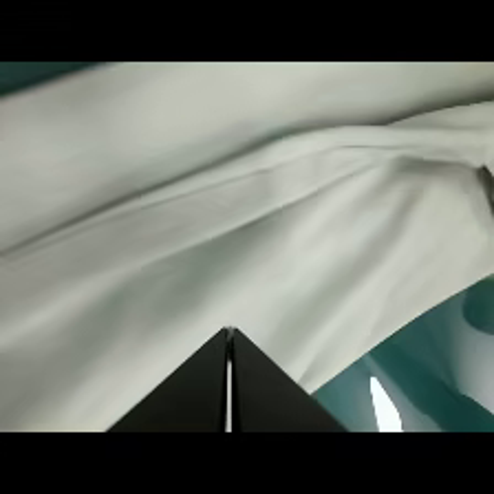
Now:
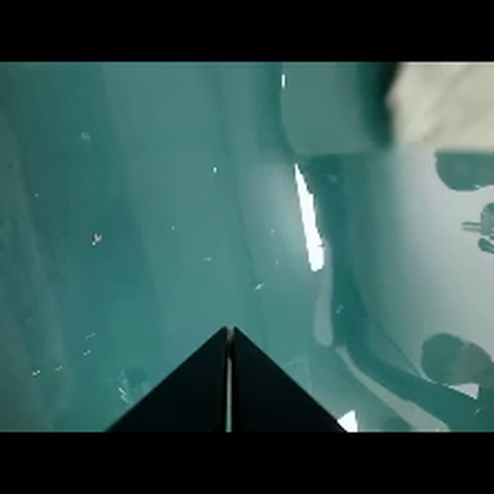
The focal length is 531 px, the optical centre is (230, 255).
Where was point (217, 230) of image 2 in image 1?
out of view
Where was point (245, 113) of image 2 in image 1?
out of view
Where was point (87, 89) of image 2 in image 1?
out of view
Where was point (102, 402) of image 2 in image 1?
out of view
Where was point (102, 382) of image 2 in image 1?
out of view
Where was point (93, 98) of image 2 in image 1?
out of view
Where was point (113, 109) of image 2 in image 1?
out of view
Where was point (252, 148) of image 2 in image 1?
out of view
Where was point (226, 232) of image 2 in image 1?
out of view
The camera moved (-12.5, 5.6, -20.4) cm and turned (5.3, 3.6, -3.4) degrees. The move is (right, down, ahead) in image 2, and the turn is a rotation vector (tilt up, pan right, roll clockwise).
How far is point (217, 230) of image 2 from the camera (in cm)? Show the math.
In image 1: out of view, so can't triangulate
Estimated depth ≈ 38.9 cm
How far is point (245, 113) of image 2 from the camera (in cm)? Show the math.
In image 1: out of view, so can't triangulate
Estimated depth ≈ 38.5 cm
